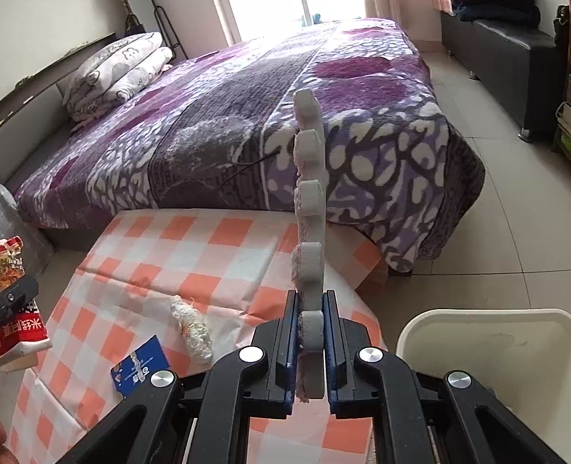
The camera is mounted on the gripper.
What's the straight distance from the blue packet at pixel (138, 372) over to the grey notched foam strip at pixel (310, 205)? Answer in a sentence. They're about 30.8 centimetres apart.
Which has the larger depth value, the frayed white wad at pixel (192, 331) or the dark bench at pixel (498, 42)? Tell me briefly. Farther: the dark bench
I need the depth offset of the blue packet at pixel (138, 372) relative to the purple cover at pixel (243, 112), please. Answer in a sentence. That's about -23.0 centimetres.
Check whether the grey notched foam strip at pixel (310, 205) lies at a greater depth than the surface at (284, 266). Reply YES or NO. NO
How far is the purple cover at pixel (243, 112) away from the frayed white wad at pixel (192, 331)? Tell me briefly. Close to 40.4 centimetres.
